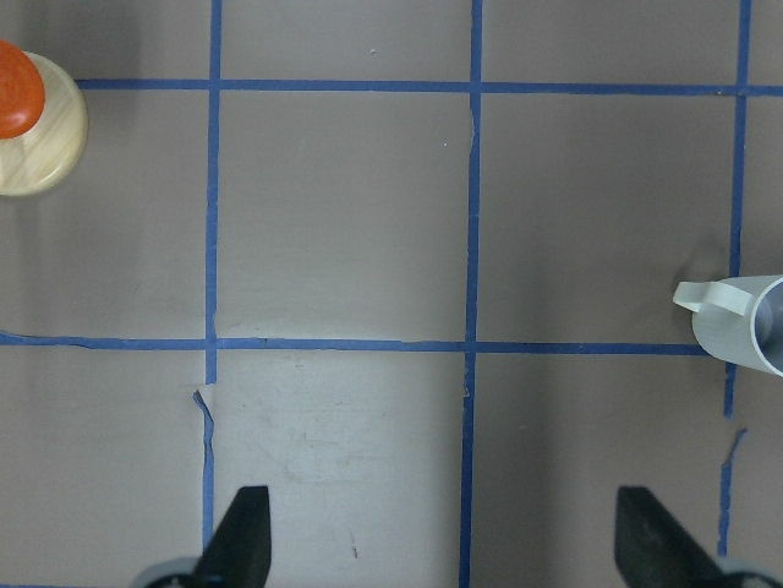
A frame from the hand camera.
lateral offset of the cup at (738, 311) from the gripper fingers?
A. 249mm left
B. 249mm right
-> B. 249mm right
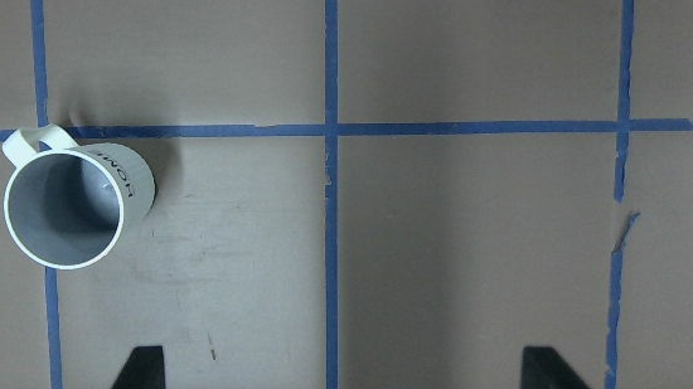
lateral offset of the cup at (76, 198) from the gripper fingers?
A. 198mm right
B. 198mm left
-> B. 198mm left
